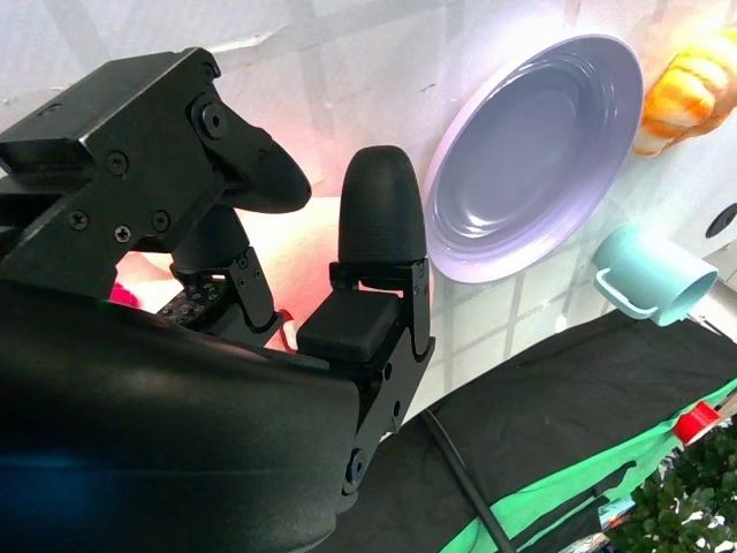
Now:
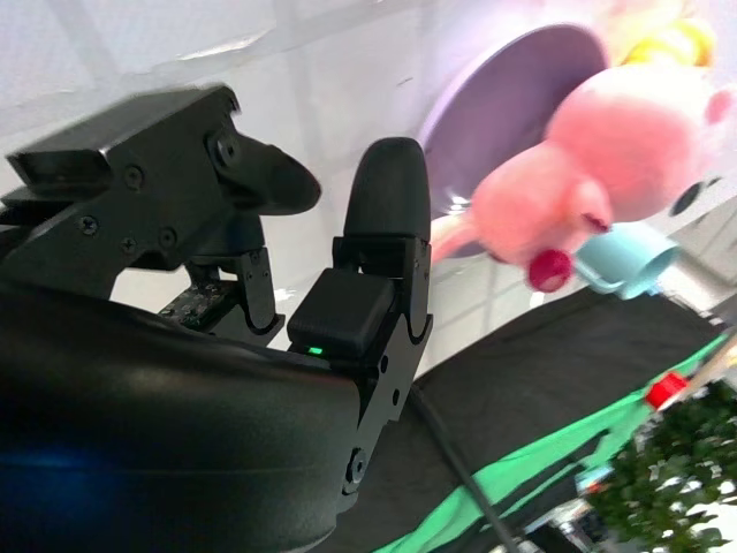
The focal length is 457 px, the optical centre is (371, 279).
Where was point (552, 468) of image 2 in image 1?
[573, 501]
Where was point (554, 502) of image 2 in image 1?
[574, 536]
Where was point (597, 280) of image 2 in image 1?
[628, 305]
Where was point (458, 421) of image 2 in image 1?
[475, 448]
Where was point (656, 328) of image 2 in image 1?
[686, 356]
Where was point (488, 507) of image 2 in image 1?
[506, 540]
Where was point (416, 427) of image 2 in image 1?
[430, 455]
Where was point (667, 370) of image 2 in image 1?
[697, 400]
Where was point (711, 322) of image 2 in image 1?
out of view
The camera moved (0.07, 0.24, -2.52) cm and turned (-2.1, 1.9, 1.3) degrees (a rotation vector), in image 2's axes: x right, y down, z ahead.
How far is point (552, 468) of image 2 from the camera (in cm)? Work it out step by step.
In image 1: (573, 501)
Lens distortion: small
Corrected for the turn = (573, 501) rotated by (2.1, -1.9, -1.3) degrees = (557, 473)
Shift in x = 557 - 552 = 5 px, too small to triangulate
Estimated depth ~ 100.5 cm
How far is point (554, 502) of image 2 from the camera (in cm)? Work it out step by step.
In image 1: (574, 536)
Lens distortion: small
Corrected for the turn = (574, 536) rotated by (2.1, -1.9, -1.3) degrees = (558, 507)
Shift in y = 507 - 502 = 5 px, too small to triangulate
Estimated depth ~ 128.4 cm
